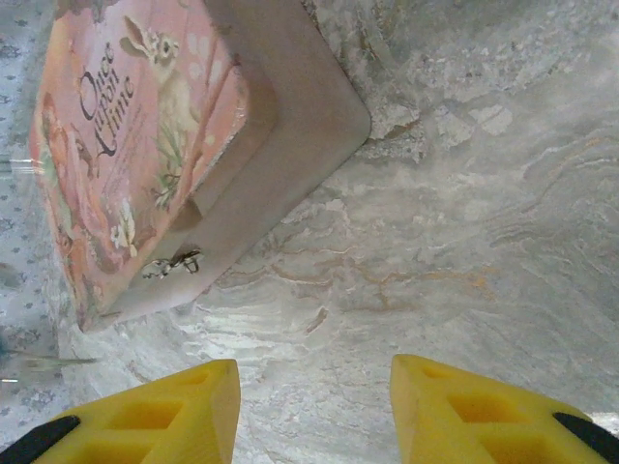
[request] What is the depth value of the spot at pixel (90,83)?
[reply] It's about 21.7 cm away.
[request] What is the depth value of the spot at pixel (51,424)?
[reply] It's about 6.3 cm away.
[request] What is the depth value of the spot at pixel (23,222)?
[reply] It's about 77.1 cm away.
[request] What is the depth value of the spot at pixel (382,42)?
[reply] It's about 18.5 cm away.
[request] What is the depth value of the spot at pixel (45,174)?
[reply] It's about 28.7 cm away.
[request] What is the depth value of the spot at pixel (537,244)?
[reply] It's about 15.1 cm away.
